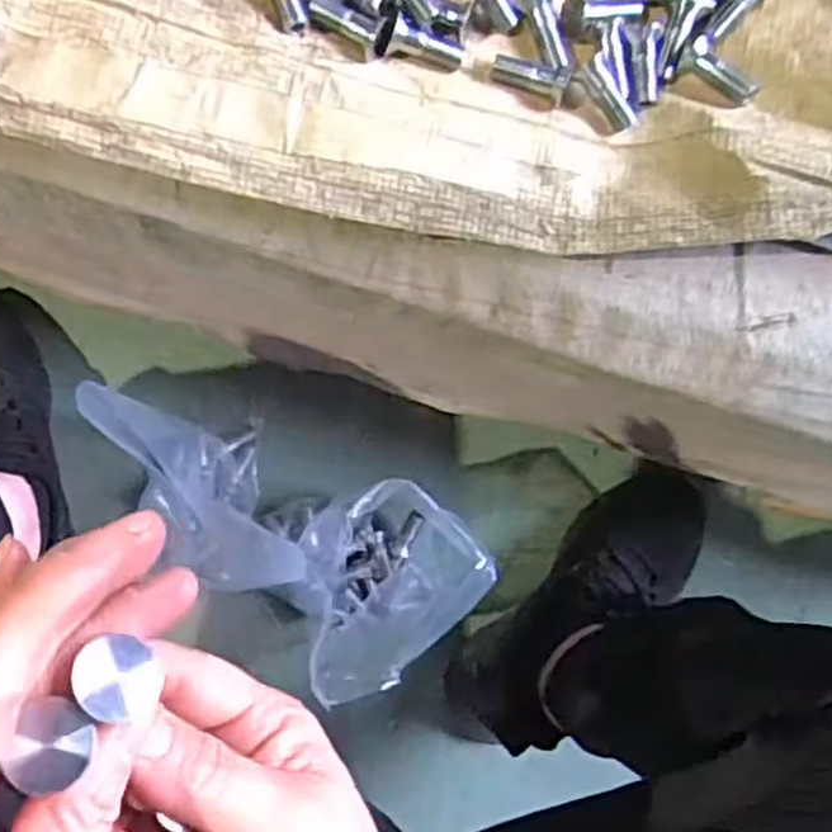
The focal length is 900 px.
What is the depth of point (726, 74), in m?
0.400
